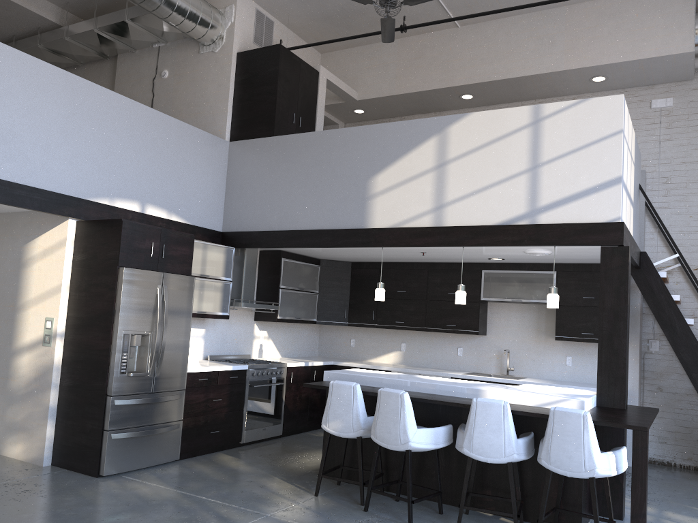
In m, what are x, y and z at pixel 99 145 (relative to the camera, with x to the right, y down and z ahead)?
(-2.36, -1.18, 5.70)

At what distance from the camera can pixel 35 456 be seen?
533 cm

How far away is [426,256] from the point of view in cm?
736

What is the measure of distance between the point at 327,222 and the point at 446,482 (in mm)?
2906

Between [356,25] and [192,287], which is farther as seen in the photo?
[356,25]

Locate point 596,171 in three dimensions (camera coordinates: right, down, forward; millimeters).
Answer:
(2115, -851, 5160)

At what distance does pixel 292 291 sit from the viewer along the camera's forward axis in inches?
310

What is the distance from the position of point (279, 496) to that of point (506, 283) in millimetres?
3969

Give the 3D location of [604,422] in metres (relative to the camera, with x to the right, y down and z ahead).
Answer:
(1.71, 1.01, 4.04)

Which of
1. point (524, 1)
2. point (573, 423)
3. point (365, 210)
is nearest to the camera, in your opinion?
point (573, 423)

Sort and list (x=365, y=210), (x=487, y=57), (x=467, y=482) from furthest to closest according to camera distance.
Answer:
(x=487, y=57) → (x=365, y=210) → (x=467, y=482)

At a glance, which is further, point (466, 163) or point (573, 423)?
point (466, 163)

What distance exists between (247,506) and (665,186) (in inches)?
240

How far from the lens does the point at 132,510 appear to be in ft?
14.0

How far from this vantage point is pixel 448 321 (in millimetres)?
7767

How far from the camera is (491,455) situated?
4246 millimetres

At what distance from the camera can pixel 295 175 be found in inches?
265

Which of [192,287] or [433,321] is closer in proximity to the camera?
[192,287]

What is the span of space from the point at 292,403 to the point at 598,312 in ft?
12.3

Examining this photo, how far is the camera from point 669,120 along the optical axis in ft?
24.3

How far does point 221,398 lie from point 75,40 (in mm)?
5294

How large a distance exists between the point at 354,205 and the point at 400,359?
2906 millimetres

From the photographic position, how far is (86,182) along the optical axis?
559 cm
